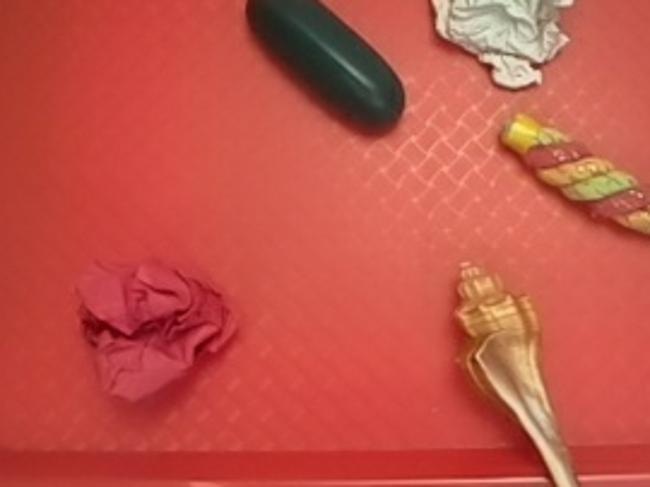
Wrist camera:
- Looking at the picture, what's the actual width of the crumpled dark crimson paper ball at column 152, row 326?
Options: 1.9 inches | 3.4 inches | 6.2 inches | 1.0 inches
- 1.9 inches
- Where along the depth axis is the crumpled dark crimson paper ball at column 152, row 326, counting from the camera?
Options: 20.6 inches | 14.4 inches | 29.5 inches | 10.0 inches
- 10.0 inches
